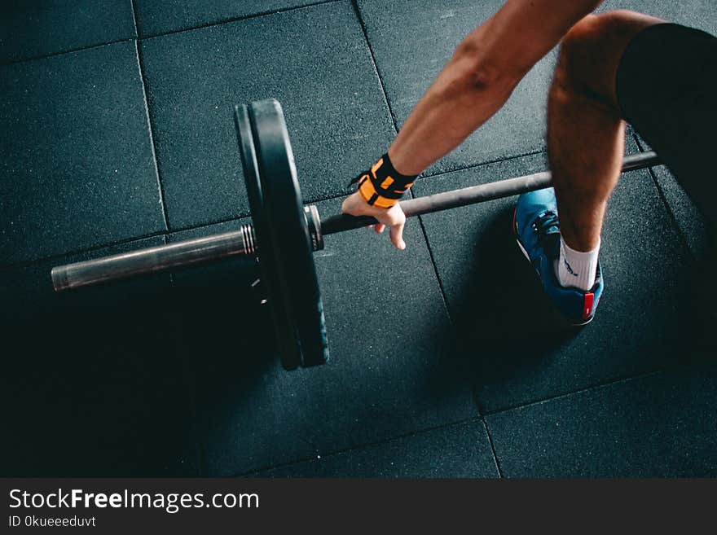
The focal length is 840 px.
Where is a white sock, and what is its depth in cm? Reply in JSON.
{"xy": [576, 267], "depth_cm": 169.0}
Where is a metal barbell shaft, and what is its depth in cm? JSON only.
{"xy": [328, 225], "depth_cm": 151.5}
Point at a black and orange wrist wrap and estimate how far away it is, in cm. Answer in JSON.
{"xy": [383, 184], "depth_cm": 145.6}
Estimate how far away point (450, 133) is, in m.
1.40
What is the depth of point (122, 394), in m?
1.79
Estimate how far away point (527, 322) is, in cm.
185.2
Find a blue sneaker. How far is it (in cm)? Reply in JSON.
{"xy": [547, 251], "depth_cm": 177.3}
